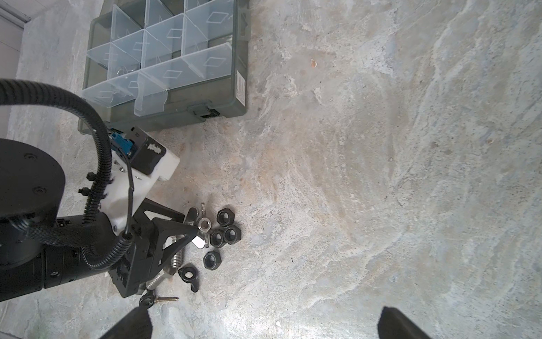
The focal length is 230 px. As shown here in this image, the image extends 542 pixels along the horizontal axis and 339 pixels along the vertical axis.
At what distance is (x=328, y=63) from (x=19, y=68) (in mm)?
813

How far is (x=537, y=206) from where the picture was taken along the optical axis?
8.30 inches

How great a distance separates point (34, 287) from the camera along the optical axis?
0.189 m

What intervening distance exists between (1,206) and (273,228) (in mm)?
233

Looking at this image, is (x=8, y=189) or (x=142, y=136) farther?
(x=142, y=136)

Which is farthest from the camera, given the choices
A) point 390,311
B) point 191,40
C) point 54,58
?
point 54,58

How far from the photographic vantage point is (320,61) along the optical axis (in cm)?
31.0

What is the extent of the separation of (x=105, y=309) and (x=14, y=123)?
54.5 centimetres

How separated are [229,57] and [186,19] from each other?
0.081 m

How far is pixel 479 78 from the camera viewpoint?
24.6cm

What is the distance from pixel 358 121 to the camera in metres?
0.279

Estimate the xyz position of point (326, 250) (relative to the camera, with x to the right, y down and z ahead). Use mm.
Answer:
(62, 88, 263)

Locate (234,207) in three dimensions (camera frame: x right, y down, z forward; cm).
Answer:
(-5.0, 5.0, 31.5)

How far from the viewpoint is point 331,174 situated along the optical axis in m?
0.277

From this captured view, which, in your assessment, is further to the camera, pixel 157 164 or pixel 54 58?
pixel 54 58

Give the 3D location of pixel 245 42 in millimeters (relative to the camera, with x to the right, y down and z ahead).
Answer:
(-36, -160, 329)

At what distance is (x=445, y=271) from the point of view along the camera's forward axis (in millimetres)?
223

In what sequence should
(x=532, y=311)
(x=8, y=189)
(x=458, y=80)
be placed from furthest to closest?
(x=458, y=80)
(x=532, y=311)
(x=8, y=189)

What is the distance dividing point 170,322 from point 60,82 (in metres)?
0.556

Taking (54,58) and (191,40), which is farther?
(54,58)

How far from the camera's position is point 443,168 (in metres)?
0.241

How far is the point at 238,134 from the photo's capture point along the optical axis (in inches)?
13.13

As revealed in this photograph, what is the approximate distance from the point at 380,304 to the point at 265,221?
150mm
